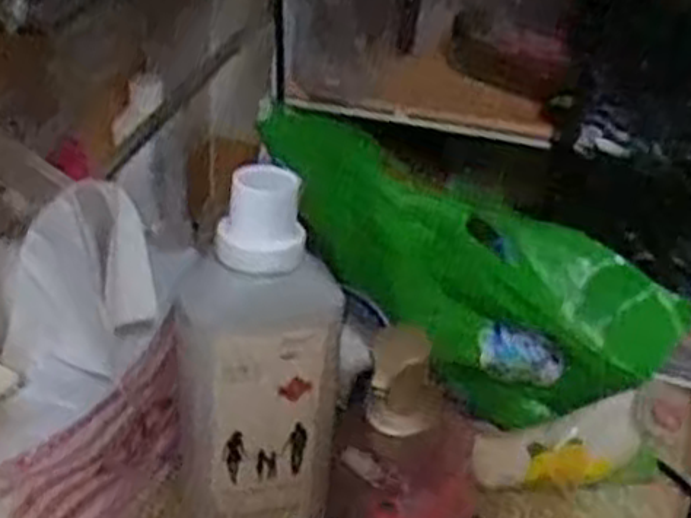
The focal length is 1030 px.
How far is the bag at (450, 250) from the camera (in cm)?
62.8
